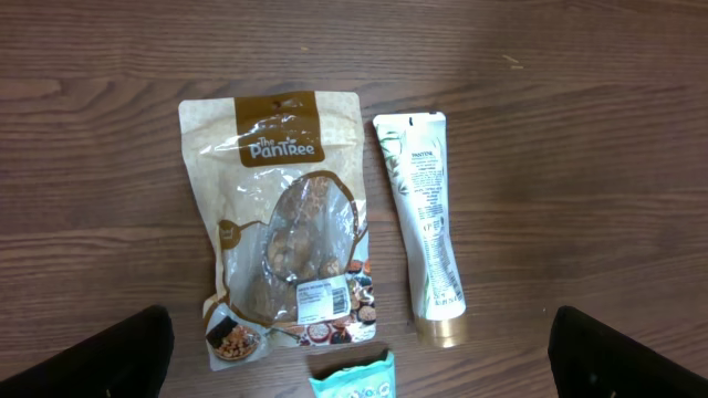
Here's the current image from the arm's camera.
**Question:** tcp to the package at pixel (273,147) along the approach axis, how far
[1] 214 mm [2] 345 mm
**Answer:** [1] 214 mm

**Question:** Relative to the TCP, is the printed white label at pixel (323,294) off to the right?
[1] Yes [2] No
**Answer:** [2] No

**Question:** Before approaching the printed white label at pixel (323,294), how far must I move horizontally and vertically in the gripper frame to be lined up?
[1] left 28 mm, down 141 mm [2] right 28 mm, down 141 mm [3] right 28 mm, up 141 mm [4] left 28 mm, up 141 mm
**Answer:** [1] left 28 mm, down 141 mm

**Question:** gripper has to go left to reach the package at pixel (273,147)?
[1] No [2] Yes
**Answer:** [2] Yes

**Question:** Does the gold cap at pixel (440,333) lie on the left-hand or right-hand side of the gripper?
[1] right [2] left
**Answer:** [1] right

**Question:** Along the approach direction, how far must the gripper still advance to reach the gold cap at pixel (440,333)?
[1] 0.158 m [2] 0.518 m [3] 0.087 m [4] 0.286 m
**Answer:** [1] 0.158 m

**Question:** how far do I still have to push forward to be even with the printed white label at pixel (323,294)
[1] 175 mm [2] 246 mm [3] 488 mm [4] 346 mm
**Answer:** [1] 175 mm

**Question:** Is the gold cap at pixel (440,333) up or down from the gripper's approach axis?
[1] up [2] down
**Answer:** [2] down

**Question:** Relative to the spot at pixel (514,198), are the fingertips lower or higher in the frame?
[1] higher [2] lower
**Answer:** [2] lower

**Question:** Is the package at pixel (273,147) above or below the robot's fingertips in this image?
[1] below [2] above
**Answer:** [2] above

